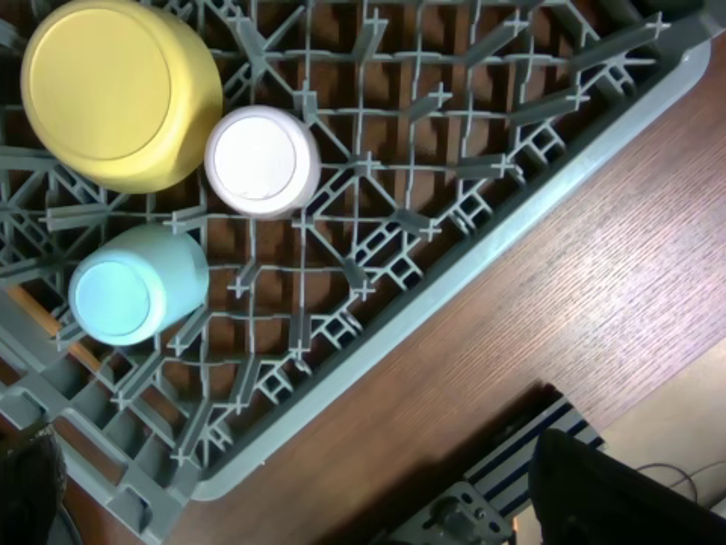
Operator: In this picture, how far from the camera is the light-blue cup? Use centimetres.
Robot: 28
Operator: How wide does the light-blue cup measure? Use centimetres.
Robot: 6
